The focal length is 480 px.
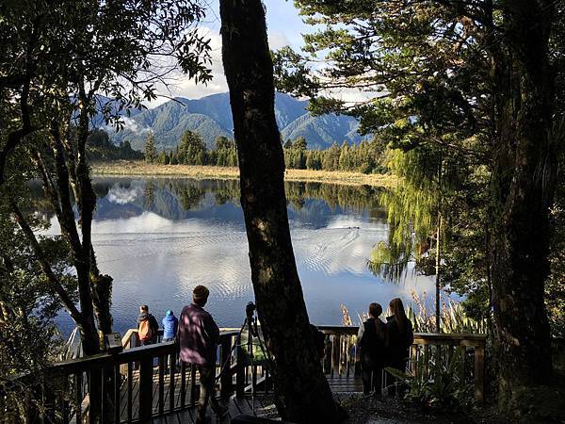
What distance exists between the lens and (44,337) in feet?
22.0

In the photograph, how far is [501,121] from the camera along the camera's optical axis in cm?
577

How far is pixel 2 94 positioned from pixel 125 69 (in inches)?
34.0

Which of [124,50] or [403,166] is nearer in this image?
[124,50]

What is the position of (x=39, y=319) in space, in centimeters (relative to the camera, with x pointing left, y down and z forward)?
(504, 223, 986)

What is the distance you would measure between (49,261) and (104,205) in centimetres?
4548

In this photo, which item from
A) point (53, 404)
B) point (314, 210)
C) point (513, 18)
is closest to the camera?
point (53, 404)

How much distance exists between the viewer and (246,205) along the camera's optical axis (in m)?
3.67

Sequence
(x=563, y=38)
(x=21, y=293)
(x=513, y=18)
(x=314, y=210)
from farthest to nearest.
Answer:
1. (x=314, y=210)
2. (x=21, y=293)
3. (x=563, y=38)
4. (x=513, y=18)

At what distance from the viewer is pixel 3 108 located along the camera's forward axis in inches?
145

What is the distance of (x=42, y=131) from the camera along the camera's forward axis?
6.72m

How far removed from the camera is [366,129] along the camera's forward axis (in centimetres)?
914

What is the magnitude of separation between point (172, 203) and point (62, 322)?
1584 inches

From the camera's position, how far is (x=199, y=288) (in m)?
4.22

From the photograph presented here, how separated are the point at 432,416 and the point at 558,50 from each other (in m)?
6.27

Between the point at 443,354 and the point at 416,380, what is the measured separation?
2031 millimetres

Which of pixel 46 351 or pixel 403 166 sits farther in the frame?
pixel 403 166

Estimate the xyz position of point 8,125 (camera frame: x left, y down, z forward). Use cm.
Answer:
(267, -84, 464)

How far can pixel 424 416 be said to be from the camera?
4059 millimetres

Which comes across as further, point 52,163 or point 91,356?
point 52,163

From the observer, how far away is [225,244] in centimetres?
3097

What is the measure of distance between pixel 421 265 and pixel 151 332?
10.0m

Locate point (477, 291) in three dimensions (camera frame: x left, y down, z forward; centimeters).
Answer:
(-499, 203, 1218)
